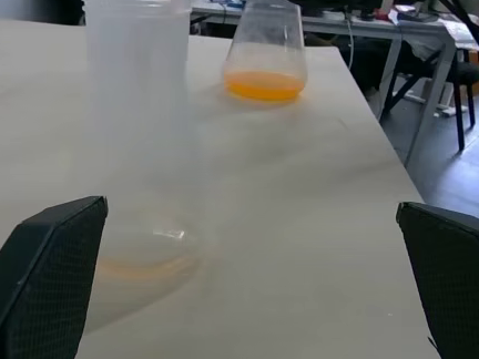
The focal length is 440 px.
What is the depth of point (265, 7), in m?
0.42
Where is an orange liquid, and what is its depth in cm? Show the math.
Position in the image: (264, 85)
Edges: (226, 82), (302, 90)
Size in the image = √((302 - 226)² + (90 - 82)²) = 76 px
Real size ≈ 8.2 cm
Distance = focal length · real size / size in the image = 440 · 8.2 / 76 = 47.5 cm
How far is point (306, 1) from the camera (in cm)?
40.0
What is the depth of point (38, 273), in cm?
6.5
